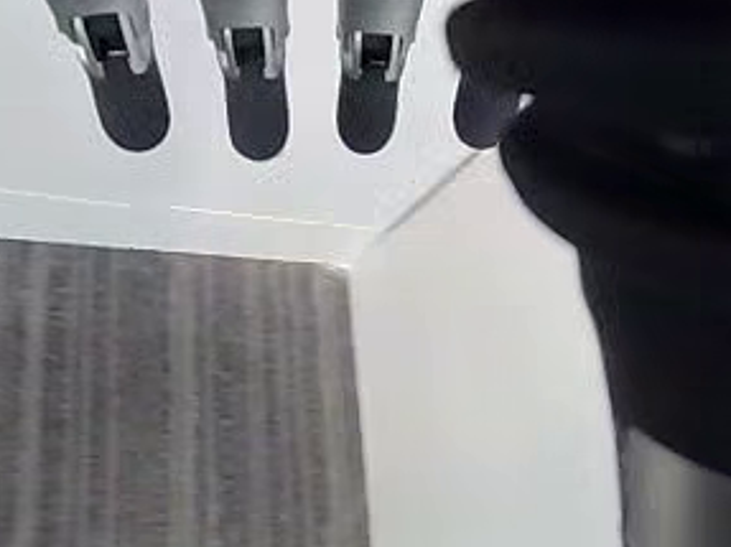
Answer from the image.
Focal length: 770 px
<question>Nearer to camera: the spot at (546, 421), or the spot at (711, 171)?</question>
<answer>the spot at (711, 171)</answer>
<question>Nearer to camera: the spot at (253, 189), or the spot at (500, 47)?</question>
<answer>the spot at (500, 47)</answer>
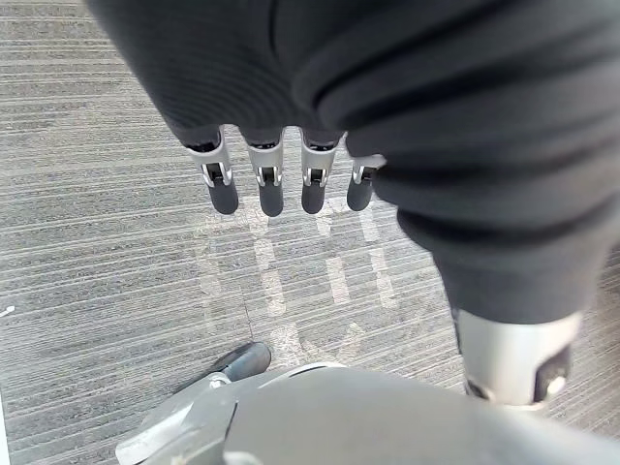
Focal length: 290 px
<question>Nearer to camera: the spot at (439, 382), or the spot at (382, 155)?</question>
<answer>the spot at (382, 155)</answer>
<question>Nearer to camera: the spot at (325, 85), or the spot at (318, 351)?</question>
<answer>the spot at (325, 85)</answer>
